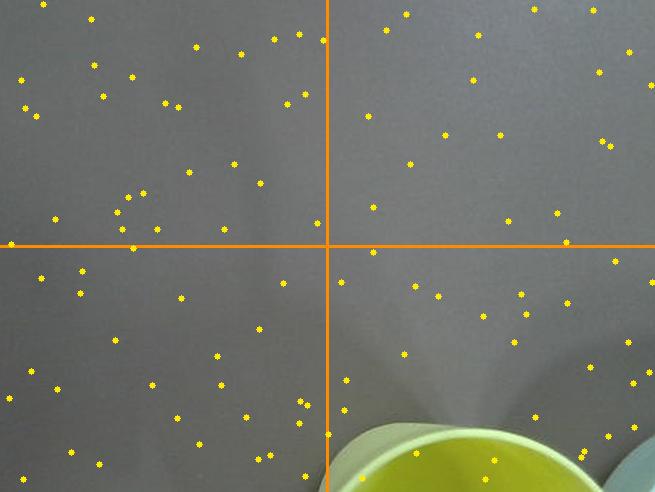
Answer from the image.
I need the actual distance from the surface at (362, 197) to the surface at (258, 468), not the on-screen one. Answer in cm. 9.8 cm
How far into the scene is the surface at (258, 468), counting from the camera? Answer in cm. 22.1 cm
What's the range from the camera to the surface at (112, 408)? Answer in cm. 21.9 cm
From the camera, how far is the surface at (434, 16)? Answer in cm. 24.5 cm
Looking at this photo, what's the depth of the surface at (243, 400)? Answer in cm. 22.3 cm
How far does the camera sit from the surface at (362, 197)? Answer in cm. 23.5 cm
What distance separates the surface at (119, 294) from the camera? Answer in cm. 22.4 cm
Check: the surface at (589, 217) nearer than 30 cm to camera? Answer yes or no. yes
